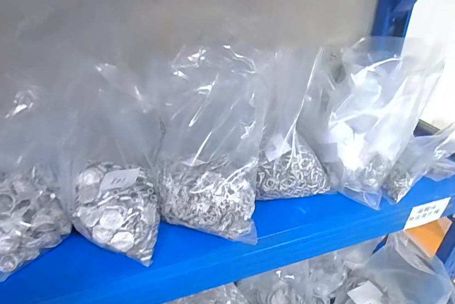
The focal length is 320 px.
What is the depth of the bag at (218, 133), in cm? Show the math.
Edge pixels: (217, 45), (202, 231)
Physical span ~ 26.4 cm
Span in the image = sqrt((217 - 202)**2 + (231 - 45)**2) = 187 px
Depth = focal length * physical span / span in the image = 320 * 26.4 / 187 = 45.2 cm
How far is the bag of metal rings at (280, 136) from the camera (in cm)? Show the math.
Edge pixels: (283, 48), (292, 197)
Physical span ~ 24.5 cm
Span in the image = sqrt((292 - 283)**2 + (197 - 48)**2) = 149 px
Depth = focal length * physical span / span in the image = 320 * 24.5 / 149 = 52.6 cm
